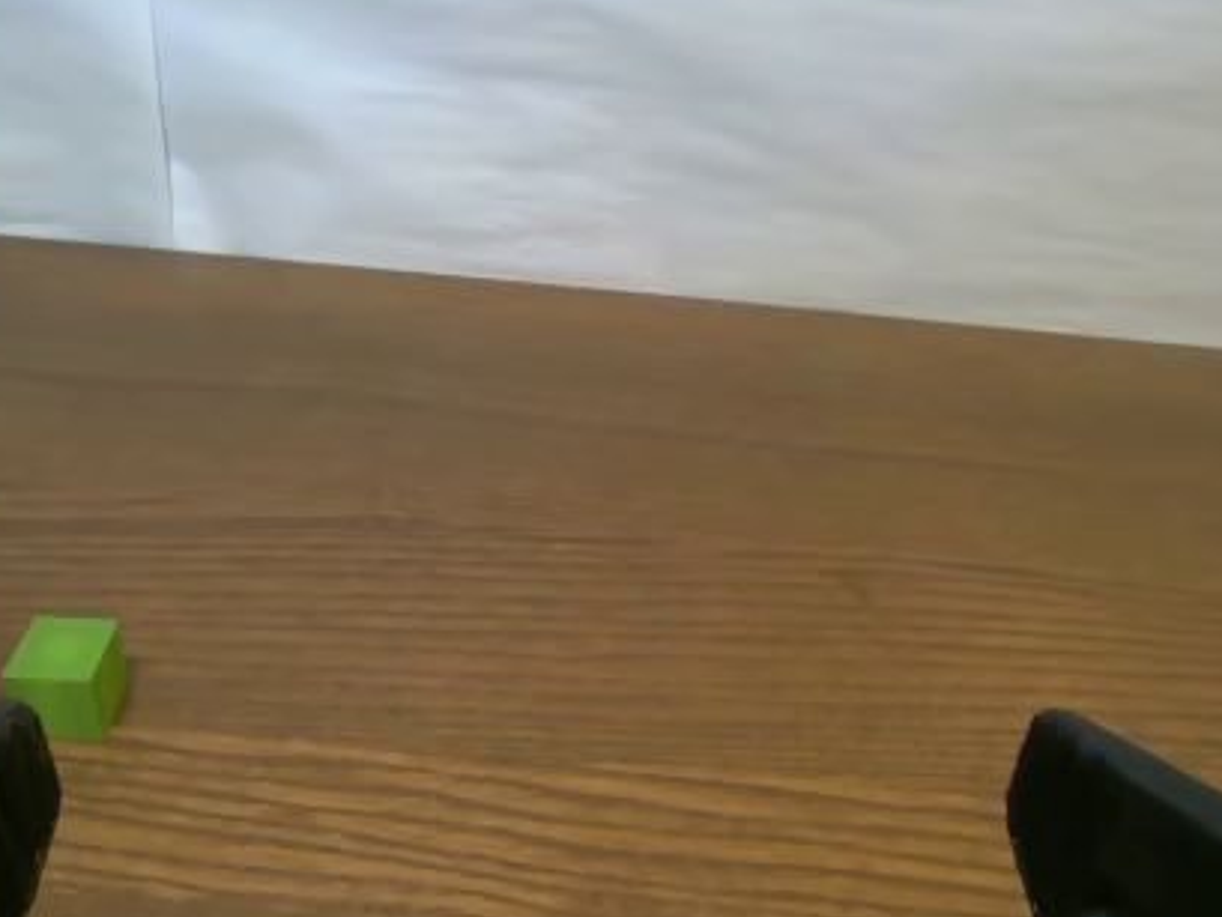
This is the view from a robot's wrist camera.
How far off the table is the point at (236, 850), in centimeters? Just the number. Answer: 0
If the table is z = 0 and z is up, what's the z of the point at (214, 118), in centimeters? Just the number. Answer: 9
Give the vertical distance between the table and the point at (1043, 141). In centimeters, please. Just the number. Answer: 12
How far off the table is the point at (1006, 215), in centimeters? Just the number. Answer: 8
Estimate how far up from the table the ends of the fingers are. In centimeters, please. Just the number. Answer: 17
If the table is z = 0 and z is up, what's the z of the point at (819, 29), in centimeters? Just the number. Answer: 17
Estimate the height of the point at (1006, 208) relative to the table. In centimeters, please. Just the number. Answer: 8
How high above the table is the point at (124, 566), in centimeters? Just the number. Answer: 0
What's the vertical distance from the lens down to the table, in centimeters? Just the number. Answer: 25
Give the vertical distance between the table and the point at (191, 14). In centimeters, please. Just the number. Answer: 15
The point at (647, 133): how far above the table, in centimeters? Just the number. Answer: 10
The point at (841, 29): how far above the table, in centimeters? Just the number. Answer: 17
